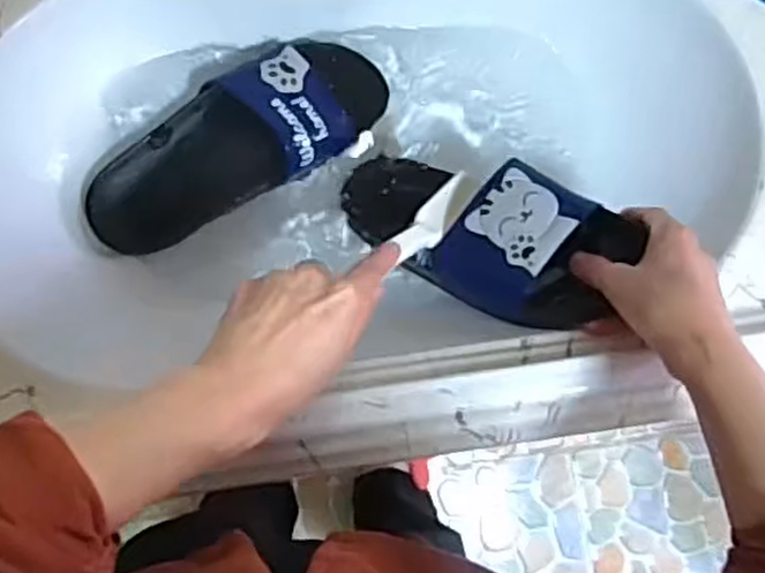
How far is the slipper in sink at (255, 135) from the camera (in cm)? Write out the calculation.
Endpoints: (85, 220), (374, 65)
Actual span: about 25.9 cm
Span in pixels = sqrt((374 - 85)^2 + (220 - 65)^2) = 328 px
Focal length: about 810 px
Depth = focal length * actual span / span in pixels = 810 * 25.9 / 328 = 64.0 cm
